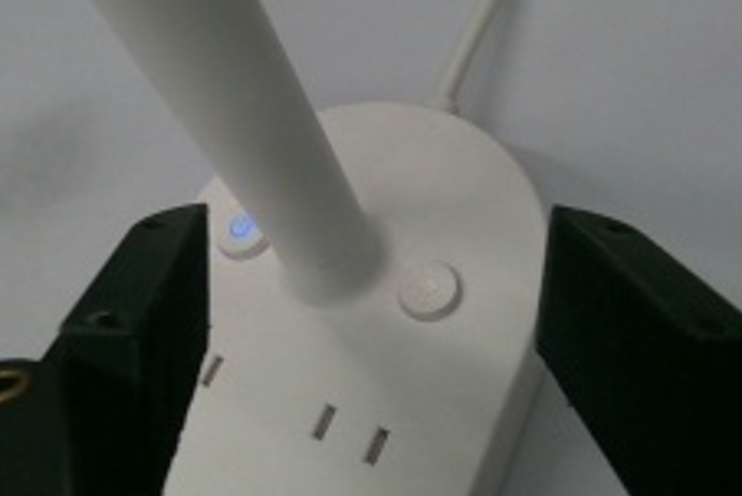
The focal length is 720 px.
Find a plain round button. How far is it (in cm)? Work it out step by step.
Location: (428, 293)
Opposite edges: (398, 292), (461, 292)
Size in pixels = 461 - 398 = 63 px
True size ≈ 1.4 cm
Depth = focal length * true size / size in pixels = 720 * 1.4 / 63 = 16.0 cm
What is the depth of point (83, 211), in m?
0.253
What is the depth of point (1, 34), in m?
0.334
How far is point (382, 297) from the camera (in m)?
0.165
